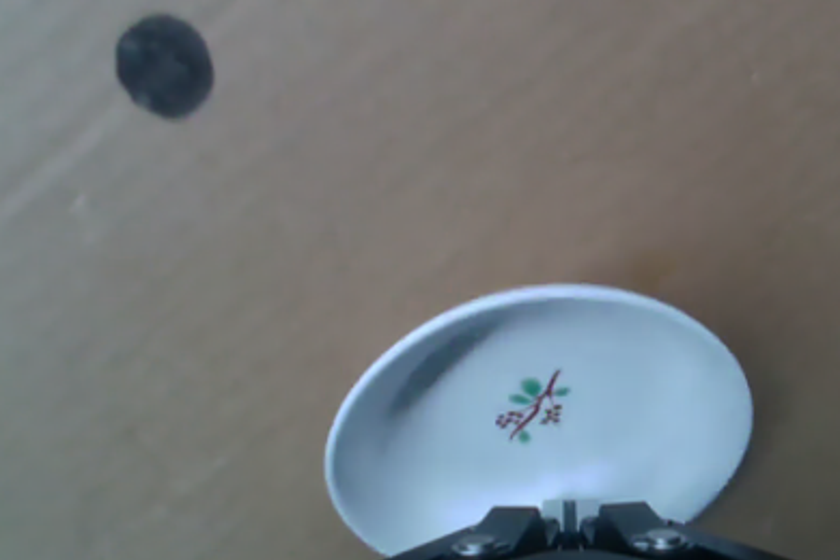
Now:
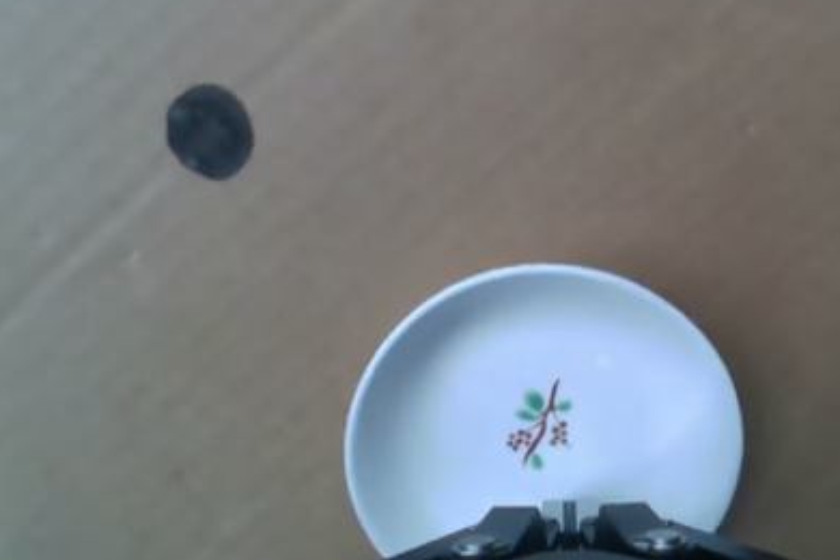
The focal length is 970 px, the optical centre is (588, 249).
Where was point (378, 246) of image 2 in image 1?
[350, 194]
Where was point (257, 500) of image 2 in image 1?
[217, 461]
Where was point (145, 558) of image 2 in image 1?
[96, 521]
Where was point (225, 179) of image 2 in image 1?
[180, 118]
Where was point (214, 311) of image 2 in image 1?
[170, 261]
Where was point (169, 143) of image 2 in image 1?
[119, 77]
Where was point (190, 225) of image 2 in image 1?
[143, 167]
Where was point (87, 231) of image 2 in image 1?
[27, 172]
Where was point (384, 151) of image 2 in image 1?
[358, 92]
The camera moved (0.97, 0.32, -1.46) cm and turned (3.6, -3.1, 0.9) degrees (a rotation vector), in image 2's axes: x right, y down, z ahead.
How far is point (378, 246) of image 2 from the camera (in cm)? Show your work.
Match in image 1: (350, 194)
Lens distortion: small
Corrected for the turn = (350, 194) rotated by (-3.6, 3.1, -0.9) degrees = (405, 259)
Disparity in x = 405 − 378 = 27 px
Pixels from centre = 405 − 588 = -183 px
Depth = (focal length × move right − pixels from centre × move ahead) / disparity = (970 × 0.97 − (-183) × (-1.46)) / 27 = (940.9 − 267.18) / 27 = 673.72 / 27 = 25.0 cm
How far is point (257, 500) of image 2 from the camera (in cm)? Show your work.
Match in image 1: (217, 461)
Lens distortion: small
Corrected for the turn = (217, 461) rotated by (-3.6, 3.1, -0.9) degrees = (274, 527)
Disparity in y = 527 − 500 = 27 px
Pixels from centre = 527 − 249 = 278 px
Depth = (focal length × move down − pixels from centre × move ahead) / disparity = (970 × 0.32 − 278 × (-1.46)) / 27 = (310.4 − (-405.88)) / 27 = 716.28 / 27 = 26.5 cm
